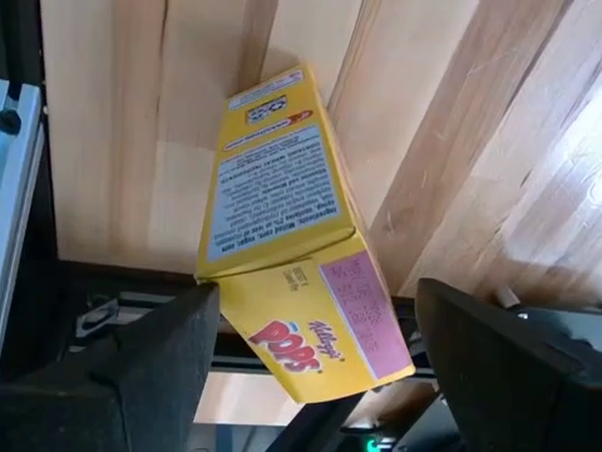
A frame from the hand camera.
What's the z-distance of the yellow box at (285,256) from the camera? Measure in inches. Just the number.
4
narrower than 1 in, the yellow box at (285,256)?
No.
